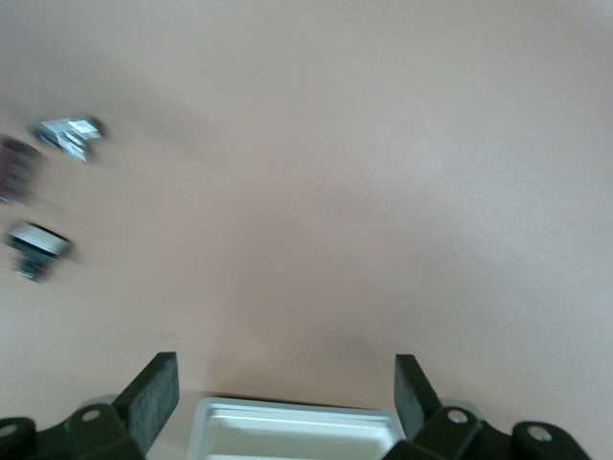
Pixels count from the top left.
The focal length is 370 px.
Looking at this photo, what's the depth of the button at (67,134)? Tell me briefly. About 360 millimetres.
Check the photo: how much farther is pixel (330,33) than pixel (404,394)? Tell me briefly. That's about 226 millimetres.
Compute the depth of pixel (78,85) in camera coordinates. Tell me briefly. Close to 362 millimetres.
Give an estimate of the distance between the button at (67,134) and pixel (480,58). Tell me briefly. I get 422 millimetres.
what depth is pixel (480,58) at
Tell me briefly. Its depth is about 380 millimetres.
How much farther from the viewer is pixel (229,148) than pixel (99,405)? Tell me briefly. Pixel (229,148) is 284 millimetres farther back.
